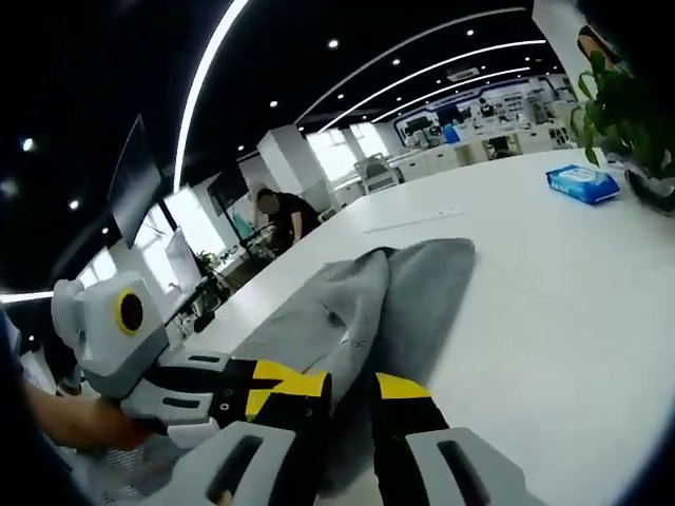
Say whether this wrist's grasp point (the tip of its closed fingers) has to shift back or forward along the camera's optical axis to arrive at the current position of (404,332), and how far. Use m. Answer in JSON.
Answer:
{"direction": "forward", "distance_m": 0.088}

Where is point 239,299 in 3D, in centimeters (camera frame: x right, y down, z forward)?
(-35.8, 9.7, 67.6)

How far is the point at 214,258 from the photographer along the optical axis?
2748 mm

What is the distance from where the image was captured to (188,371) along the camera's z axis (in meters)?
0.11

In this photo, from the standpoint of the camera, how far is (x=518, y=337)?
147mm

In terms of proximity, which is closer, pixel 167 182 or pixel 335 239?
pixel 335 239

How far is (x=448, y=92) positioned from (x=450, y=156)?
464.9 centimetres

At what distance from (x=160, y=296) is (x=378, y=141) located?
6.77 metres

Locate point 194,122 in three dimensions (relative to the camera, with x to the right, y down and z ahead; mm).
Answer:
(-2140, -2071, 2039)

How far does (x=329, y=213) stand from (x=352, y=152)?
173.66 inches

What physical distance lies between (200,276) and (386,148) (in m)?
6.46

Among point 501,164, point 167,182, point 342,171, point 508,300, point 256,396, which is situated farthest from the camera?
point 342,171

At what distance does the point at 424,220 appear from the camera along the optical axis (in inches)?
19.49

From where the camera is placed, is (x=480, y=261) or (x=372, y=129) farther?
(x=372, y=129)

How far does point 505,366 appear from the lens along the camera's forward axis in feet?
0.44

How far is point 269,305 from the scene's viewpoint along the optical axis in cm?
50.0

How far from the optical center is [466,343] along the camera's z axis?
17.8 centimetres

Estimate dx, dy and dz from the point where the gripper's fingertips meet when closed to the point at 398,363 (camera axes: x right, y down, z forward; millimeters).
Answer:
(36, 31, 64)

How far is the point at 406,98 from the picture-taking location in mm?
4979

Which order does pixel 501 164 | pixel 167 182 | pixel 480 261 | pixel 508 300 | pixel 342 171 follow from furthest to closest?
pixel 342 171, pixel 167 182, pixel 501 164, pixel 480 261, pixel 508 300

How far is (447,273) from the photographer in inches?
10.25

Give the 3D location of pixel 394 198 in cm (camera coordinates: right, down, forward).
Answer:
(19.2, -29.3, 85.9)

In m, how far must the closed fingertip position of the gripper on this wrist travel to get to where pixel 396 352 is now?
0.09

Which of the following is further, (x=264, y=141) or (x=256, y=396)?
(x=264, y=141)

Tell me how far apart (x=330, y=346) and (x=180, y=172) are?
13.141ft

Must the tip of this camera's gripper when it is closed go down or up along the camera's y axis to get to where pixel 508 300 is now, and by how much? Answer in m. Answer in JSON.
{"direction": "up", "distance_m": 0.024}

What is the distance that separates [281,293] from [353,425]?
413 mm
